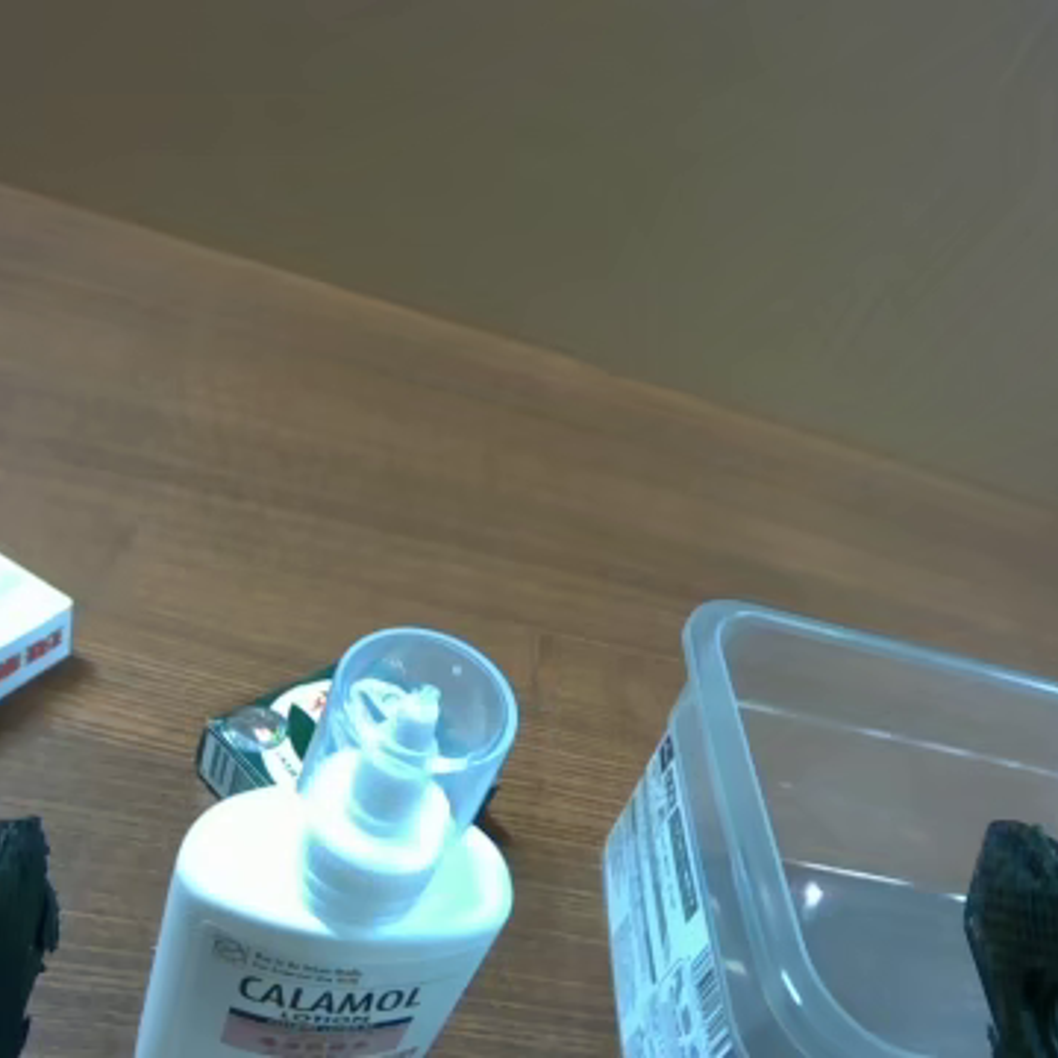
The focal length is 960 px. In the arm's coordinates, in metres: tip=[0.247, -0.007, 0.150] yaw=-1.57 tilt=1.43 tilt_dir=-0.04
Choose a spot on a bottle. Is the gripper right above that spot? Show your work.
Bottle: pixel (342, 894)
Going straight down, the gripper lands: below the image
Offset right in the image ≈ -0.009 m
Offset up in the image ≈ 0.033 m
Image right, in the arm's axes = (cos(yaw), sin(yaw)) = (cos(-1.57), sin(-1.57)) = (0.001, -1.000)
Image up, in the arm's axes = (-sin(yaw), cos(yaw)) = (1.000, 0.001)
Move = offset right * image right + offset up * image up = -0.009 * (0.001, -1.000) + 0.033 * (1.000, 0.001) = (0.033, 0.009) m
Target = tip + move = (0.247, -0.007) + (0.033, 0.009) = (0.280, 0.002) m
Distance to move = sqrt(0.033^2 + 0.009^2) = 0.034 m
Lined up (within 0.02 m)? 0.034 >= 0.02, so no
